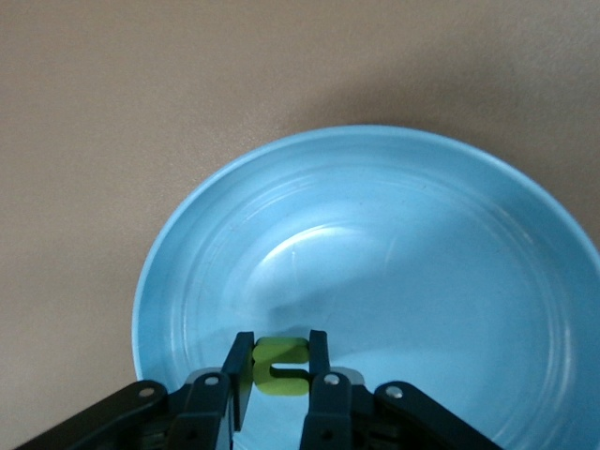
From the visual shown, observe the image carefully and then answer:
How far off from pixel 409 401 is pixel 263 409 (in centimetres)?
10.2

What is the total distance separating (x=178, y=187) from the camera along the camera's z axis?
174 millimetres

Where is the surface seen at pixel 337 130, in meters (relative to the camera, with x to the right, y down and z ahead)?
(0.012, -0.035, 0.129)

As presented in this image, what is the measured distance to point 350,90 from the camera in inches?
6.02

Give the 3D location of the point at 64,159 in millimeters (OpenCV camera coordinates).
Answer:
(-119, -35, 180)

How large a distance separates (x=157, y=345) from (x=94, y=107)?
11.8 centimetres

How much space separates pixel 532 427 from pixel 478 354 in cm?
3.7

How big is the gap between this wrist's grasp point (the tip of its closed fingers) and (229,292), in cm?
4.2

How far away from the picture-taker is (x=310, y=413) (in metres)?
0.095

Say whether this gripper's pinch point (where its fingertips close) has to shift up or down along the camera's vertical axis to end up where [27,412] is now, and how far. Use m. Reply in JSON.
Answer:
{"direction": "down", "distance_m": 0.049}

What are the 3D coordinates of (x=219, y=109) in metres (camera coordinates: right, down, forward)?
(-0.037, -0.054, 0.163)

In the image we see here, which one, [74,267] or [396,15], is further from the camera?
[74,267]

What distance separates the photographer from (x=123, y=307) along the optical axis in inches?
7.56

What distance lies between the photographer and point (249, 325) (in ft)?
0.580

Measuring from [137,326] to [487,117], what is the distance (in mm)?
174

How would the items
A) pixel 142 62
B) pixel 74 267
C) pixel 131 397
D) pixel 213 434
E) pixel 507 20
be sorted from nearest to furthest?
pixel 213 434 < pixel 131 397 < pixel 507 20 < pixel 142 62 < pixel 74 267

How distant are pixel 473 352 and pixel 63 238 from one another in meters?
0.211

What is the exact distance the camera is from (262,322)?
0.176m

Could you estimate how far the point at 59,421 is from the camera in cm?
21.5

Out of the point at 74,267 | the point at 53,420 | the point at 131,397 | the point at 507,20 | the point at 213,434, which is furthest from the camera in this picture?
the point at 53,420

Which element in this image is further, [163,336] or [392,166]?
[163,336]

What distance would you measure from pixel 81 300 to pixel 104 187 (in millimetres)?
65

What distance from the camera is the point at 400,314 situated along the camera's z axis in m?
0.165

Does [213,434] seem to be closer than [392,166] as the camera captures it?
Yes

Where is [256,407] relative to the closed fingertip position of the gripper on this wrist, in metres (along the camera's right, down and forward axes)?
(-0.013, 0.029, 0.020)

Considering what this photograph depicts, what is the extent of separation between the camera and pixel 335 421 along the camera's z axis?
9.1 centimetres

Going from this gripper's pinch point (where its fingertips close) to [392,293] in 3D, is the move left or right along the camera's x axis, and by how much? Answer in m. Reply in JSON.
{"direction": "right", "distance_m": 0.051}
